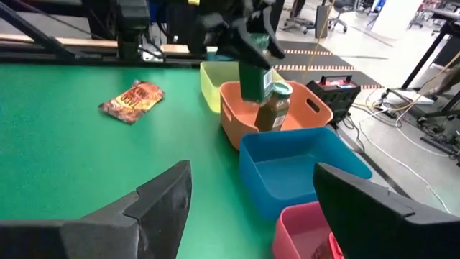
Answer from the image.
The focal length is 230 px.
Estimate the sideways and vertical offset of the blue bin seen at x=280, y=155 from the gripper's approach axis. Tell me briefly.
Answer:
Go 78 mm to the right and 138 mm down.
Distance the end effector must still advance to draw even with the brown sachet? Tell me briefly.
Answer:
350 mm or so.
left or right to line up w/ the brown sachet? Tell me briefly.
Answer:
Pretty sure it's left.
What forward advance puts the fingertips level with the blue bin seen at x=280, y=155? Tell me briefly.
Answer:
295 mm in the pointing direction.
